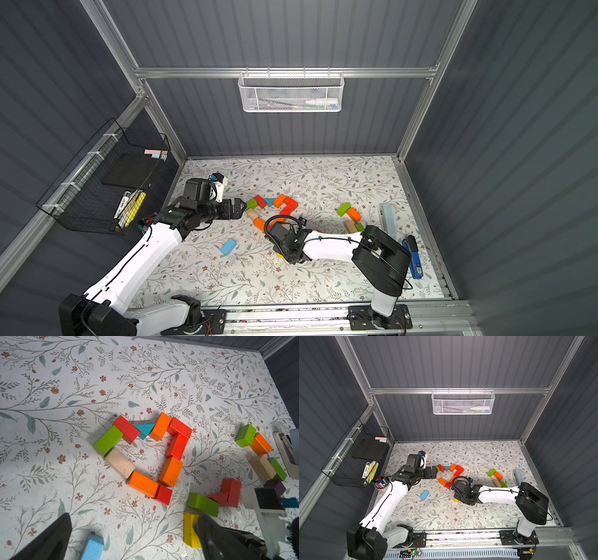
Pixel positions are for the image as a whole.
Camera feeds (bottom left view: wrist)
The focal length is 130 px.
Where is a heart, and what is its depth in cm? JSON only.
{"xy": [142, 483], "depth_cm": 26.3}
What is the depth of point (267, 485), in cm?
37.5
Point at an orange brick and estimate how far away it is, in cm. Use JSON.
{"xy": [160, 426], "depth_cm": 31.0}
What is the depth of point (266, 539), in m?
0.195
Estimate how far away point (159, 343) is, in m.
0.423
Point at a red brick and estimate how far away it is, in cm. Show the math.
Location: (126, 429)
Edge pixels: (115, 421), (135, 438)
Apparent size = sqrt((135 - 115)**2 + (438 - 421)**2) = 26 px
True size ~ 5.7 cm
Distance = focal length * true size / apparent size = 130 * 5.7 / 26 = 28.5 cm
